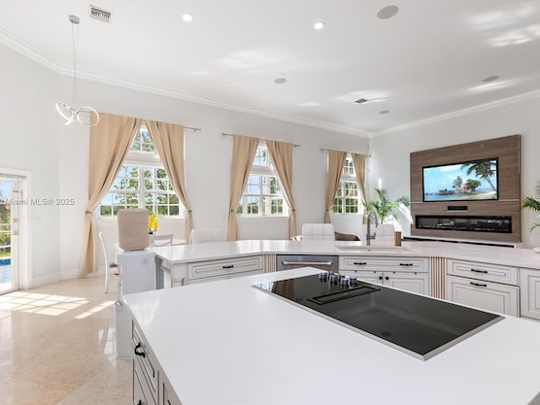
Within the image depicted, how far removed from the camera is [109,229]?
493 centimetres

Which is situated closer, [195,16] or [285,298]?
[285,298]

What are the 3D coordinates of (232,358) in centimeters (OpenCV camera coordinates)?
(-10, 43, 79)

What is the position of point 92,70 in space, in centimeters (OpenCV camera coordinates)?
(-295, -220, 464)

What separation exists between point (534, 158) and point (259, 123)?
219 inches

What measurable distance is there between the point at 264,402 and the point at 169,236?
4.10 m

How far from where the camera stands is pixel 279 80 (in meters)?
5.10

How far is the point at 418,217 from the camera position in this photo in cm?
745

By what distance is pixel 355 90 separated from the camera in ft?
18.4

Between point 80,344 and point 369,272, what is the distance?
108 inches

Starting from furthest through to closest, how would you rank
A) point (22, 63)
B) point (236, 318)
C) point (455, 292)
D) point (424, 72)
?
point (424, 72), point (22, 63), point (455, 292), point (236, 318)

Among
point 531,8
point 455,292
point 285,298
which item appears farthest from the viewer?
point 531,8

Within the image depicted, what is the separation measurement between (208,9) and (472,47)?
366cm

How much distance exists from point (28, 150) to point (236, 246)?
3.69 m

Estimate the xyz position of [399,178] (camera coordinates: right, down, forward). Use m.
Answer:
(3.56, -0.67, 8.01)

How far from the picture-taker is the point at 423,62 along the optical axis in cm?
453

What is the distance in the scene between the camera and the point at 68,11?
128 inches

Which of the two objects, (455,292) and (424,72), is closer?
(455,292)

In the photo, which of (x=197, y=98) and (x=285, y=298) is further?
(x=197, y=98)

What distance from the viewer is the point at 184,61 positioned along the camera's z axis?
4405mm

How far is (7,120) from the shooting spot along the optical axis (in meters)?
3.88

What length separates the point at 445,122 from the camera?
23.2 feet

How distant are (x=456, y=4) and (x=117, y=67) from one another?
4.76m
